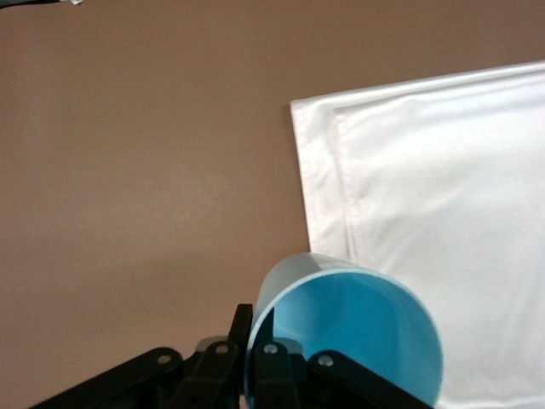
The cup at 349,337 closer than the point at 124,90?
yes
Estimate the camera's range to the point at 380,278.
15.3 cm
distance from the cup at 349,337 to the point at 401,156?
23.0 cm
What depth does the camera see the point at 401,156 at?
35.6 cm
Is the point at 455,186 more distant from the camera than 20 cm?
yes
